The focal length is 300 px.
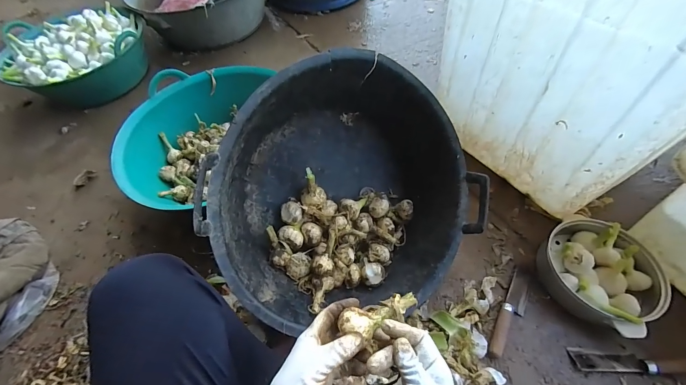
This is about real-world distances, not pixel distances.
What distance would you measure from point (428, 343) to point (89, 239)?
1100 millimetres

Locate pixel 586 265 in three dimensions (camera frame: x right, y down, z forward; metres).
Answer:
(0.526, 0.158, 0.653)

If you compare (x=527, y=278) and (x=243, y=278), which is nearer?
(x=243, y=278)

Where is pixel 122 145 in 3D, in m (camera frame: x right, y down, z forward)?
(-0.669, -0.144, 0.916)

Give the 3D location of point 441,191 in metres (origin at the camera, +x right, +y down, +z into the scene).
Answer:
(0.231, -0.001, 0.711)

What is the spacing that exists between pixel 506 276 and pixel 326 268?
433 millimetres

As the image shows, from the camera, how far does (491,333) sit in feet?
2.15

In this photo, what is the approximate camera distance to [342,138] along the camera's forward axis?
2.506 ft

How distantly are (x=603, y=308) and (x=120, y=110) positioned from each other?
1935 mm

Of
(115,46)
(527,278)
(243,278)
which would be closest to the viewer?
(243,278)

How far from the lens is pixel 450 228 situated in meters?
0.69

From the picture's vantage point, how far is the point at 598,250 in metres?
0.68

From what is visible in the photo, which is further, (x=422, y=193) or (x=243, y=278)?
(x=422, y=193)

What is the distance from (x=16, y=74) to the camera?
1384mm

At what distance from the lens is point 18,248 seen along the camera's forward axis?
2.804 feet

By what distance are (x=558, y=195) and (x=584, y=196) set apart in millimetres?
56

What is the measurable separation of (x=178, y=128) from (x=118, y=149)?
0.21 metres

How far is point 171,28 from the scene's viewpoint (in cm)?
146.6

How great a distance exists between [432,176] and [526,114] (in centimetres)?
25.2

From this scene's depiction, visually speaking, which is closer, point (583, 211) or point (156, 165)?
point (583, 211)

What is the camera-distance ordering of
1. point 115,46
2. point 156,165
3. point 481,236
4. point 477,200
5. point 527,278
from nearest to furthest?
point 477,200
point 527,278
point 481,236
point 156,165
point 115,46

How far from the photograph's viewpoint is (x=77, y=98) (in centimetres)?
137.5

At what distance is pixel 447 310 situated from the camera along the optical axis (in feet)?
2.28
